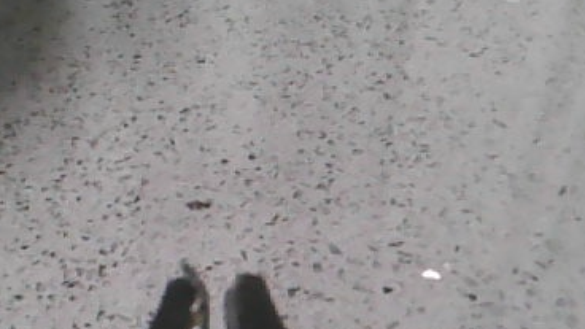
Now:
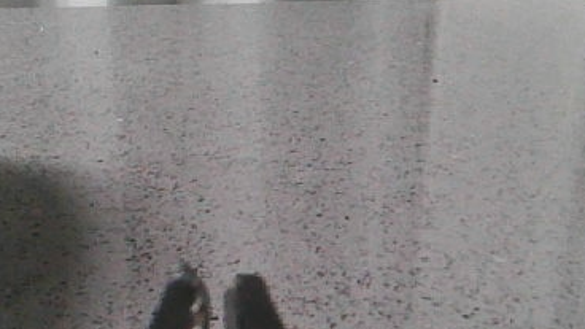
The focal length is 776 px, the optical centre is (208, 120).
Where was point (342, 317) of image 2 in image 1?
[339, 58]
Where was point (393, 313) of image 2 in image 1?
[394, 54]
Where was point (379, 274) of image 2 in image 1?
[380, 17]
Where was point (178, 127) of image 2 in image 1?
out of view
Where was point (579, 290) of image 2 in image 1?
out of view
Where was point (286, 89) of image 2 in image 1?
out of view
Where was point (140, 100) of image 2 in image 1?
out of view
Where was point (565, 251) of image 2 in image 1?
out of view
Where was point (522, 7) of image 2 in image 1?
out of view
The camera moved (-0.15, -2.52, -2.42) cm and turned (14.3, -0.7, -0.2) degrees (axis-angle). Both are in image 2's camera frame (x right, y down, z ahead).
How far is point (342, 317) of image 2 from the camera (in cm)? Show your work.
In image 1: (339, 58)
Lens distortion: small
Without the rotation = (339, 58) rotated by (-14.3, 0.7, 0.2) degrees = (350, 254)
Disparity in y = 254 − 317 = -63 px
Pixels from centre = 254 − 120 = 134 px
Depth = (focal length × move down − pixels from centre × move ahead) ÷ disparity = (776 × (-2.52) − 134 × (-2.42)) ÷ (-63) = (-1955.52 − (-324.28)) ÷ (-63) = -1631.24 ÷ (-63) = 25.9 cm
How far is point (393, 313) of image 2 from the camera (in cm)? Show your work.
In image 1: (394, 54)
Lens distortion: small
Without the rotation = (394, 54) rotated by (-14.3, 0.7, 0.2) degrees = (406, 250)
Disparity in y = 250 − 313 = -63 px
Pixels from centre = 250 − 120 = 130 px
Depth = (focal length × move down − pixels from centre × move ahead) ÷ disparity = (776 × (-2.52) − 130 × (-2.42)) ÷ (-63) = (-1955.52 − (-314.6)) ÷ (-63) = -1640.92 ÷ (-63) = 26.0 cm
